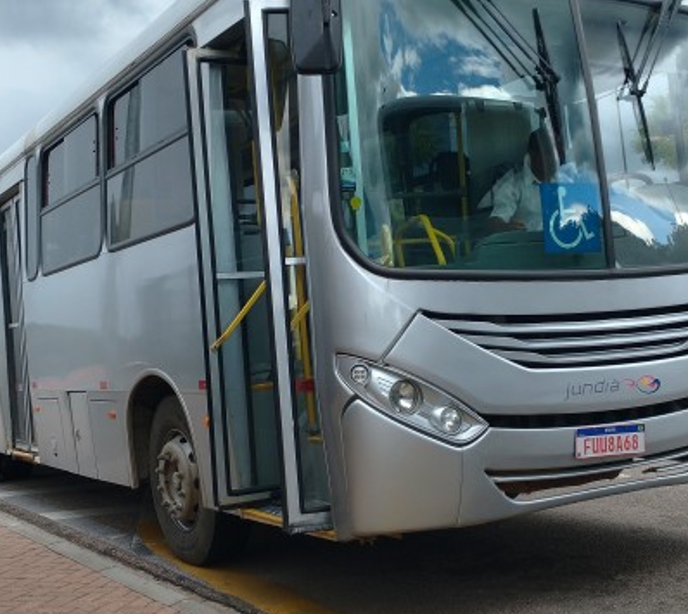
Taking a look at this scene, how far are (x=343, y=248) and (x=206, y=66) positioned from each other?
1549 millimetres

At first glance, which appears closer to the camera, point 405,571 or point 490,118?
point 490,118

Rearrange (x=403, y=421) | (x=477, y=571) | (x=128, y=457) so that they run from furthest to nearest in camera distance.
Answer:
(x=128, y=457) → (x=477, y=571) → (x=403, y=421)

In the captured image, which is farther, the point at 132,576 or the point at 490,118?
the point at 132,576

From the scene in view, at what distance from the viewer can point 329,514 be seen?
16.9 feet

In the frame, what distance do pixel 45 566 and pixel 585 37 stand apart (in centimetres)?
462

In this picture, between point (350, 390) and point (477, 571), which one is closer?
point (350, 390)

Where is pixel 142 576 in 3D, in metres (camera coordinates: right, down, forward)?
(-1.17, 1.57, 6.61)

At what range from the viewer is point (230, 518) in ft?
21.7

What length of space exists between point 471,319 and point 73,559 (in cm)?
369

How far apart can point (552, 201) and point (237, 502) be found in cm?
219

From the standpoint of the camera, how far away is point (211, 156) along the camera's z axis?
19.4 feet

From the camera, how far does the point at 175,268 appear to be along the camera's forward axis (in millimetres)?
6667

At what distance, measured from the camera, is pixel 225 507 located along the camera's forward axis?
5806 mm

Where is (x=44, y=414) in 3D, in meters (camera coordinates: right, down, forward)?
(-2.54, 0.91, 9.70)

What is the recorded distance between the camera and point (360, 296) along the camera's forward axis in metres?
4.93

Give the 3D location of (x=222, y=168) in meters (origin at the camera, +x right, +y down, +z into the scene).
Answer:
(-0.64, -0.73, 6.01)

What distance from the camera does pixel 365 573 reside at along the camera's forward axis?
6.48m

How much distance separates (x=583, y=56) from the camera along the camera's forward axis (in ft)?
17.9

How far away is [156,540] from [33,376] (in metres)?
2.55

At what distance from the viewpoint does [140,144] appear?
732 cm

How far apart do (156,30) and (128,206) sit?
1.16m

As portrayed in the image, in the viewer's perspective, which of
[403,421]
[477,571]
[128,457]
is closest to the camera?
[403,421]
